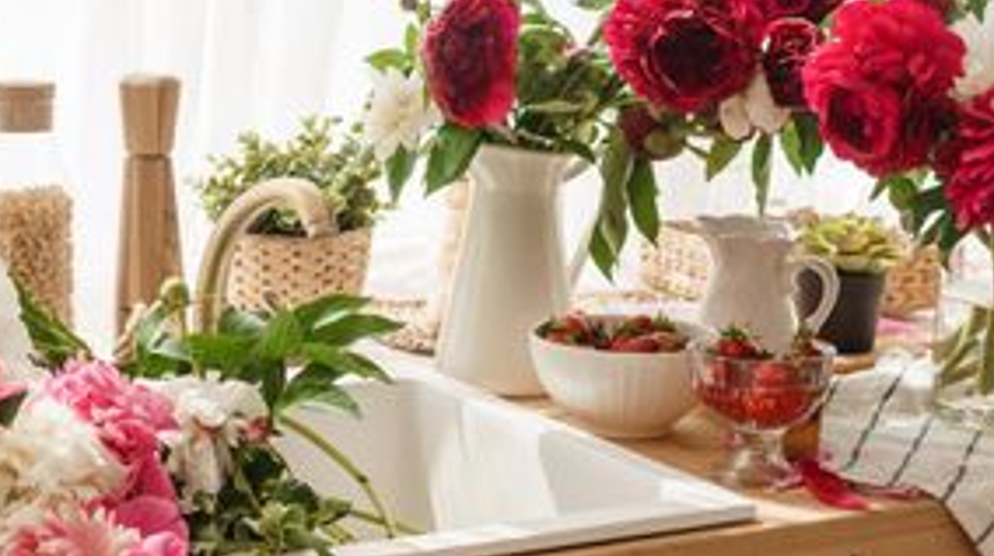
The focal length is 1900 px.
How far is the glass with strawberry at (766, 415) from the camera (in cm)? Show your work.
Endpoints: (738, 331), (738, 485)
True size ≈ 10.6 cm
Apparent size = 485 − 331 = 154 px
Distance = focal length × true size / apparent size = 1900 × 10.6 / 154 = 130.8 cm
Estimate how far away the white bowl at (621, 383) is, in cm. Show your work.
Endpoints: (532, 364), (692, 364)
True size ≈ 11.7 cm
Apparent size = 692 − 532 = 160 px
Distance = focal length × true size / apparent size = 1900 × 11.7 / 160 = 138.9 cm
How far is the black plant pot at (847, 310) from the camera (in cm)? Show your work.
Endpoints: (796, 303), (883, 303)
True size ≈ 7.4 cm
Apparent size = 883 − 796 = 87 px
Distance = focal length × true size / apparent size = 1900 × 7.4 / 87 = 161.6 cm
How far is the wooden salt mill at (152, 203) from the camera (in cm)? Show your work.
Endpoints: (123, 77), (122, 333)
True size ≈ 20.8 cm
Apparent size = √((123 − 122)² + (333 − 77)²) = 256 px
Distance = focal length × true size / apparent size = 1900 × 20.8 / 256 = 154.4 cm
